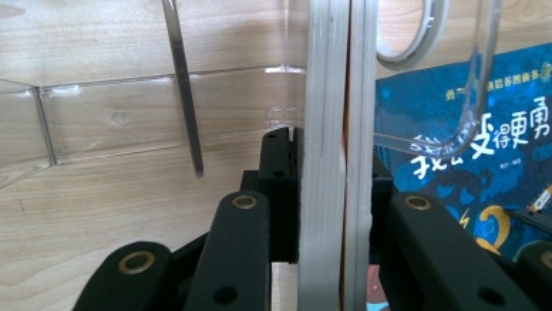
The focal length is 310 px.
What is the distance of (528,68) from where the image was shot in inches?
9.49

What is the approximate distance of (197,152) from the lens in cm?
21.1

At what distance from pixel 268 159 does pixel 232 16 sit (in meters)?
0.143

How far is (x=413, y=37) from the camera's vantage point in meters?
0.240

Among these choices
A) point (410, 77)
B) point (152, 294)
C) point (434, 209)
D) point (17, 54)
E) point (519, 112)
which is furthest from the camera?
point (519, 112)

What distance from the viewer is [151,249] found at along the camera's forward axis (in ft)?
0.210

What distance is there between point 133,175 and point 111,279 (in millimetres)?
160

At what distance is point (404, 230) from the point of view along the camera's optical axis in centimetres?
6.8

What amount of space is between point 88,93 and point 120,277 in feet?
0.551

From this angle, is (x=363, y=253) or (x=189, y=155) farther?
(x=189, y=155)

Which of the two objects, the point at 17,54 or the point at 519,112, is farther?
the point at 519,112

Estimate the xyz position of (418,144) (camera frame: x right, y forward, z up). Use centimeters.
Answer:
(10.5, 22.5, 0.8)

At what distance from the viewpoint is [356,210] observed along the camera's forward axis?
0.073 metres

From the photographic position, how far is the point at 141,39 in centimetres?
19.0

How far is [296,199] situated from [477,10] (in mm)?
269

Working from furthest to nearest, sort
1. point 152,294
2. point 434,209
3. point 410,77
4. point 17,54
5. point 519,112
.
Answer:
point 519,112, point 410,77, point 17,54, point 434,209, point 152,294

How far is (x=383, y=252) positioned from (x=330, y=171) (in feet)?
0.099

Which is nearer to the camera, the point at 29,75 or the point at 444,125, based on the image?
the point at 29,75

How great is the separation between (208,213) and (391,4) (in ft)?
0.681

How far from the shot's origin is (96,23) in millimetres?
182

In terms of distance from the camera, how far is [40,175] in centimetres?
18.9

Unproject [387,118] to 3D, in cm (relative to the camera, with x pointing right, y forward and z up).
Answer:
(7.9, 21.6, 2.6)

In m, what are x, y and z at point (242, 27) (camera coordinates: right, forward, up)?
(-0.022, 0.205, 0.086)
